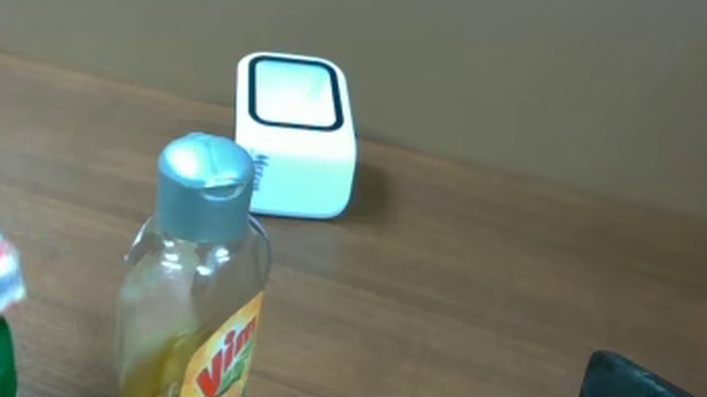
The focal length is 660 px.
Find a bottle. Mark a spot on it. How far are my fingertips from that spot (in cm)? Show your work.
Where the fingertips would meet: at (259, 383), depth: about 9.5 cm
Bottle: at (200, 251), depth: about 21.0 cm
Ahead = object depth - fingertip depth = 21.0 - 9.5 = 11.5 cm
Right of the fingertips: about -1.9 cm
Down from the fingertips: about 0.0 cm
Distance = sqrt(ahead^2 + right^2 + down^2) = sqrt(11.5^2 + (-1.9)^2 + 0.0^2) = 11.7 cm
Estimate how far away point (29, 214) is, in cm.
45.4
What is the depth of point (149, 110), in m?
0.635
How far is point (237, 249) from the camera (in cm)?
21.4
